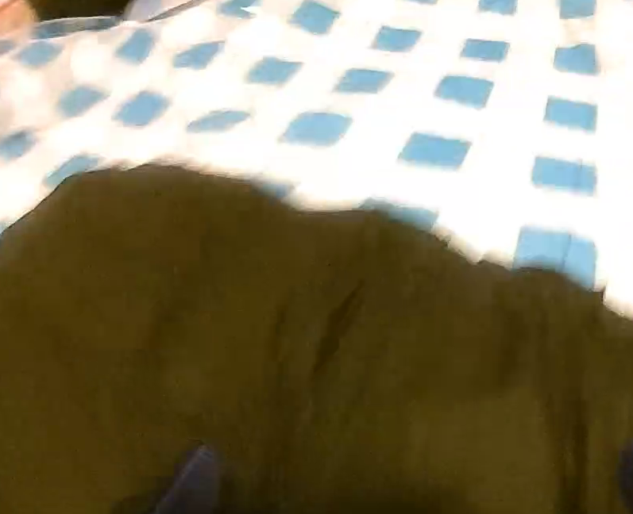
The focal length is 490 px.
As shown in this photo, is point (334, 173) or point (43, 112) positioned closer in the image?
point (334, 173)

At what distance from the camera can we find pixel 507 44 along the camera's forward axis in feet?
1.747

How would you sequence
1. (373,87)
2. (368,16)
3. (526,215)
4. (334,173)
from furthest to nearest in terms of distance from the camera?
(368,16), (373,87), (334,173), (526,215)

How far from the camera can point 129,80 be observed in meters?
0.580

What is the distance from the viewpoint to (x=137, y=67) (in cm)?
59.1

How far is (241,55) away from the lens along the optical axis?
0.576 meters

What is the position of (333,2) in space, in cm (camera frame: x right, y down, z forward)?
(0.8, -35.0, 61.1)

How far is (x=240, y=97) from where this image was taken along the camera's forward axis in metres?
0.534

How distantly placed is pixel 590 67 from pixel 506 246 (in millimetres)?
324

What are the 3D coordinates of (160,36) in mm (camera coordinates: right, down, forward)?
(-228, -307, 612)

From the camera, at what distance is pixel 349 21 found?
59.7cm

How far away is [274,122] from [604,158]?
12.41 inches

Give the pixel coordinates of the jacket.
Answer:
(337,373)

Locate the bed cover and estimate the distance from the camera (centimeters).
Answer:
[495, 96], 46.3 centimeters

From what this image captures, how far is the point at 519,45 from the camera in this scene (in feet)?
1.728

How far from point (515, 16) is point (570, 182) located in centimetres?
33.3

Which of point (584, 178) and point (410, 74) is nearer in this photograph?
point (584, 178)

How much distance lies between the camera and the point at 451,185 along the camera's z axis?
14.30 inches

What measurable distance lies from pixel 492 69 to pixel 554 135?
0.467 feet
